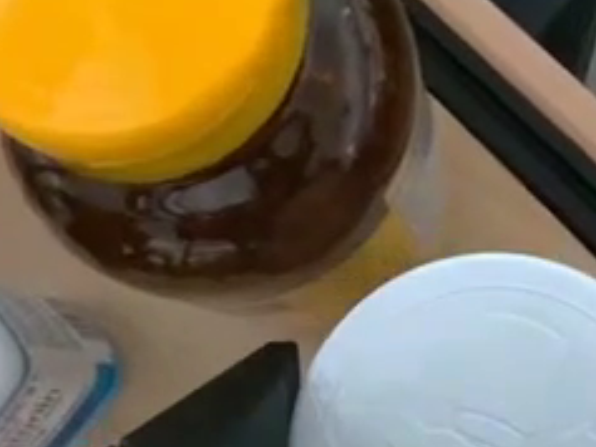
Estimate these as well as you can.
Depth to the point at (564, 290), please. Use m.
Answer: 0.096 m
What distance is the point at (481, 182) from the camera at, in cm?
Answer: 22.9 cm
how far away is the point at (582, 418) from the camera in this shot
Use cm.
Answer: 9.1 cm
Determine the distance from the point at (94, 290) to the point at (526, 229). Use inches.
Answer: 5.0 in
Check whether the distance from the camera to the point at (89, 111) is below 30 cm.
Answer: Yes
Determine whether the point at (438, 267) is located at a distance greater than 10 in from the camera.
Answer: No
